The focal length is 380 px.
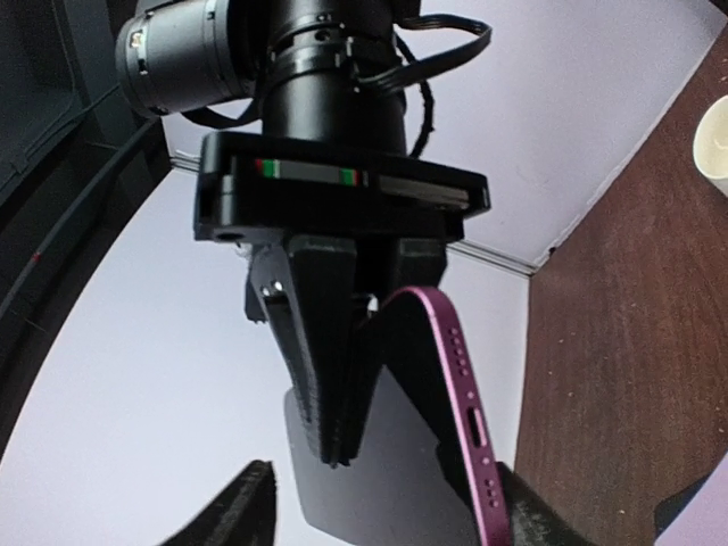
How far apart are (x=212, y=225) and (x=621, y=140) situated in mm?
704

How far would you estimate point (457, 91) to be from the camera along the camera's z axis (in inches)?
23.04

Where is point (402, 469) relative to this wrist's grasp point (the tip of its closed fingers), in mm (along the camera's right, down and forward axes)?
(6, -6, -3)

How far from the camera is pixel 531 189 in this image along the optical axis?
2.324 ft

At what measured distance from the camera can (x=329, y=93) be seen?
4.44 inches

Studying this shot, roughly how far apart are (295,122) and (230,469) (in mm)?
627

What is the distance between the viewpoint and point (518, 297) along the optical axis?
84.2 centimetres

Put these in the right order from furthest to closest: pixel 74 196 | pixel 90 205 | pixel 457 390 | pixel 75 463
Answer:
pixel 90 205
pixel 74 196
pixel 75 463
pixel 457 390

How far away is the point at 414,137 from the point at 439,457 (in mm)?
686

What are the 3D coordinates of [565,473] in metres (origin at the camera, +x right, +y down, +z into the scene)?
(0.271, 0.267, 0.451)

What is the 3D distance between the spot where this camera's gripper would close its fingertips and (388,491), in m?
0.008

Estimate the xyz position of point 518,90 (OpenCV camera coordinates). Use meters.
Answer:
(0.238, -0.321, 0.548)

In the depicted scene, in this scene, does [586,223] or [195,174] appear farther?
[195,174]

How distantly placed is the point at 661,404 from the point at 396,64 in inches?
16.76

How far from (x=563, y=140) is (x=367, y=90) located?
619 mm

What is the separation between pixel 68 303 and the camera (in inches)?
99.25

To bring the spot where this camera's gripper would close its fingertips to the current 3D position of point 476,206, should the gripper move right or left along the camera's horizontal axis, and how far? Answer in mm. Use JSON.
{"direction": "right", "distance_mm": 36}

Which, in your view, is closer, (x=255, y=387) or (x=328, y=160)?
(x=328, y=160)

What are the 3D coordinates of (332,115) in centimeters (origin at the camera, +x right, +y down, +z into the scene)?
(-1.3, -5.3, 11.2)

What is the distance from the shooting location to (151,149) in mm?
2710

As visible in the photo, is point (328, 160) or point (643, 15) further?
point (643, 15)

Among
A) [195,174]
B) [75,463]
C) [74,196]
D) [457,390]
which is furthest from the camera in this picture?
[74,196]

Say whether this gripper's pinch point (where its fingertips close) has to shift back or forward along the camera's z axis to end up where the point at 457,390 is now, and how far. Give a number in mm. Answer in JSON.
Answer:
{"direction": "back", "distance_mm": 22}

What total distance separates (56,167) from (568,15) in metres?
3.05

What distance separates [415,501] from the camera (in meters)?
0.09

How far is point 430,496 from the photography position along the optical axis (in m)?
0.08

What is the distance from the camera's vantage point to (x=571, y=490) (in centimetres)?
42.2
